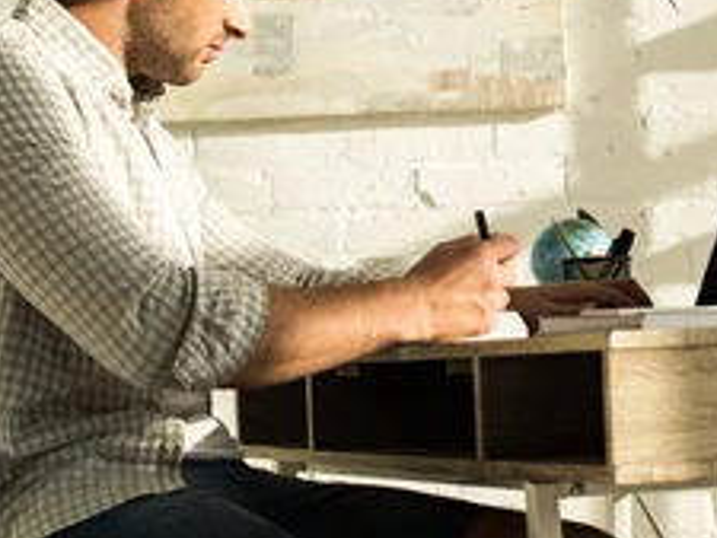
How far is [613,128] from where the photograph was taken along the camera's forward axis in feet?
14.6

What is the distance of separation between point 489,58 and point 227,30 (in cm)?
169

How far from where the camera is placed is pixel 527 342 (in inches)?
93.0

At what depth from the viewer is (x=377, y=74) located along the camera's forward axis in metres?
4.42

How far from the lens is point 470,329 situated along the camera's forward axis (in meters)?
2.42

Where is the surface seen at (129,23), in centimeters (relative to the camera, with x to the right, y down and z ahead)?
(-25, -26, 268)

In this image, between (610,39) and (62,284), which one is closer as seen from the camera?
(62,284)

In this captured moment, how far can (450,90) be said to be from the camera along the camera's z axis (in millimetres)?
4408

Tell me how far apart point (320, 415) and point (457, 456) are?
514mm

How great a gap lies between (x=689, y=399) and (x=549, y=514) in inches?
7.3

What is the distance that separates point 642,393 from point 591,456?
0.20 m

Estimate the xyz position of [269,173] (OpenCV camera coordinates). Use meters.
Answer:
(-0.16, -0.17, 4.47)

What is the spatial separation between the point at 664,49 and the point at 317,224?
702mm

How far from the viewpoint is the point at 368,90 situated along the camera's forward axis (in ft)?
14.5

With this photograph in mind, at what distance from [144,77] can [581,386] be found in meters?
0.59

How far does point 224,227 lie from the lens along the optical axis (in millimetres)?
3085

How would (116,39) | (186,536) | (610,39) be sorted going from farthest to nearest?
1. (610,39)
2. (116,39)
3. (186,536)

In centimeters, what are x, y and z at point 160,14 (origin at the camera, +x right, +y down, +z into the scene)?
(-21, -27, 269)

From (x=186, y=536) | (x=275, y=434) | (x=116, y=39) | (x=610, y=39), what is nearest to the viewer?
(x=186, y=536)

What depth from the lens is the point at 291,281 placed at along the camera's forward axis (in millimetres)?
3037

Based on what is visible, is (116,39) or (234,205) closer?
(116,39)

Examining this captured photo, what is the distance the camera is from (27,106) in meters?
2.37

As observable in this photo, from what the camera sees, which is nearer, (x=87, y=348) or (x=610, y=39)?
(x=87, y=348)
